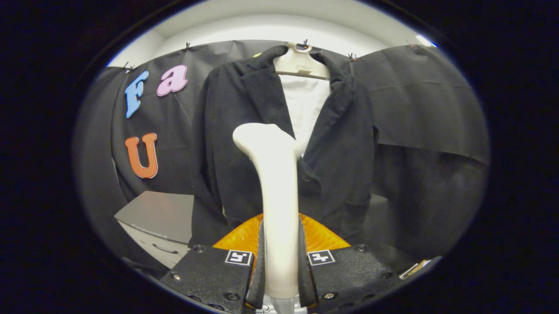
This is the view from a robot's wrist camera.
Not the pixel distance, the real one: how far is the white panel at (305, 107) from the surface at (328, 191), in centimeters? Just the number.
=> 18.8
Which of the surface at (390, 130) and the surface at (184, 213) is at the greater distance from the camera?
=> surface at (390, 130)
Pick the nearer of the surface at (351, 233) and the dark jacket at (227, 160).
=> dark jacket at (227, 160)
